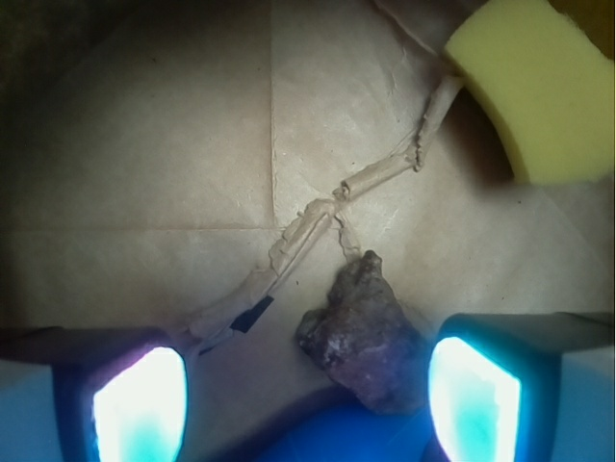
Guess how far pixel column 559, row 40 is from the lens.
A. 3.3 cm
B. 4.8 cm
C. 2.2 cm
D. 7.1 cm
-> D. 7.1 cm
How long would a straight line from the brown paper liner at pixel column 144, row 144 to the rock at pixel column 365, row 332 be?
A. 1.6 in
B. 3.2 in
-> B. 3.2 in
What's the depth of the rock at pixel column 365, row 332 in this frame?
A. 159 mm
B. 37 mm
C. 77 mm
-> C. 77 mm
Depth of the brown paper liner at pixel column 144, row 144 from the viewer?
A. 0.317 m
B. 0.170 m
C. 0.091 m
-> C. 0.091 m
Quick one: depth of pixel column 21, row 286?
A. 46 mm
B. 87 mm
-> B. 87 mm
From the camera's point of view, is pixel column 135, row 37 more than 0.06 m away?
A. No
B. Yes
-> B. Yes
